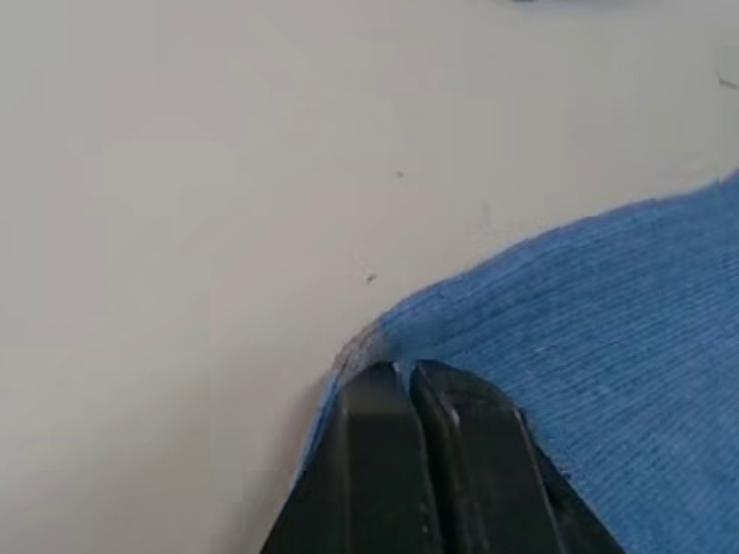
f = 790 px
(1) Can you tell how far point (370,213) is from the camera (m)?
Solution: 0.130 m, roughly.
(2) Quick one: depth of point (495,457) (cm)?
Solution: Maybe 7.1 cm.
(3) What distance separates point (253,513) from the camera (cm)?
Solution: Looks like 9.0 cm.
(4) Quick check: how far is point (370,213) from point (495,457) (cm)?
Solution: My estimate is 6.5 cm.
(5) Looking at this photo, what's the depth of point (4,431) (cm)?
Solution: Close to 8.8 cm.
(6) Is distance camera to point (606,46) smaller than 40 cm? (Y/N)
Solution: Y
